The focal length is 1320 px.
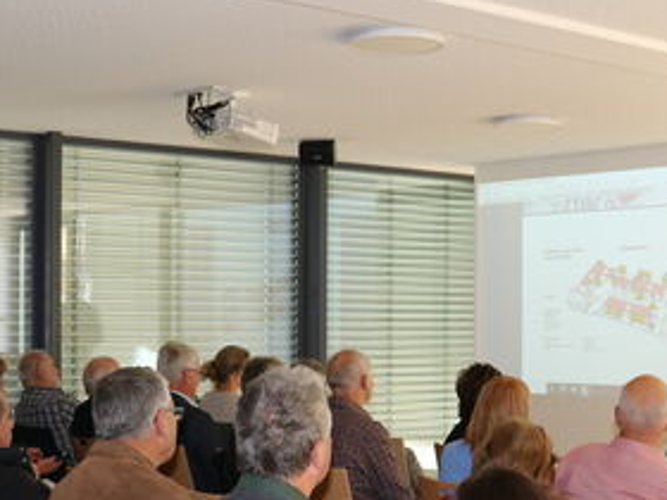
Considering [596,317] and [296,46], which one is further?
[596,317]

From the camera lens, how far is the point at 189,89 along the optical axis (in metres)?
7.43

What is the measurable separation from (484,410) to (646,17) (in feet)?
6.21

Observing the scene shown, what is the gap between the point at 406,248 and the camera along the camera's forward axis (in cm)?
1123

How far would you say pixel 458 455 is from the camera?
5.06 meters

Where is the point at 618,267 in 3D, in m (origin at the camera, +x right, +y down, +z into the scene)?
(2.07, 0.13, 9.55)

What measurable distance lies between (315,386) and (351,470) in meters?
2.10

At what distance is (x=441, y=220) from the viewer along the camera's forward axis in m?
11.6

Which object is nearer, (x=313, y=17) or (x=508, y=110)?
(x=313, y=17)

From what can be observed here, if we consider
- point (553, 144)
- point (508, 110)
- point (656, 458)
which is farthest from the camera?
point (553, 144)

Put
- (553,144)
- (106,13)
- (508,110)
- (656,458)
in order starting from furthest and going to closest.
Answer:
(553,144), (508,110), (106,13), (656,458)

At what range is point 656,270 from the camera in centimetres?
925

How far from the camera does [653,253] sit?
9.30 metres

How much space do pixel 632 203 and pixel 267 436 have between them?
7.04 metres

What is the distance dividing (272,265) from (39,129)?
216 cm

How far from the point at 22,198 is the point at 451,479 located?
4931mm

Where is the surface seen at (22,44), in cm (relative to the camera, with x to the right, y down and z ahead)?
(-143, -94, 621)

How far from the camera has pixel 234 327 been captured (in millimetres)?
9952

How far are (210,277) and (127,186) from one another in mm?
937

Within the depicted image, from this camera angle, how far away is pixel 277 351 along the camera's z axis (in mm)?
10226

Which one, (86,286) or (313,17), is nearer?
(313,17)

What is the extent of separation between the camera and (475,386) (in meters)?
6.13

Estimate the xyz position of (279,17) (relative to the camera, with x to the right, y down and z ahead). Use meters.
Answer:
(-0.22, -0.97, 5.64)
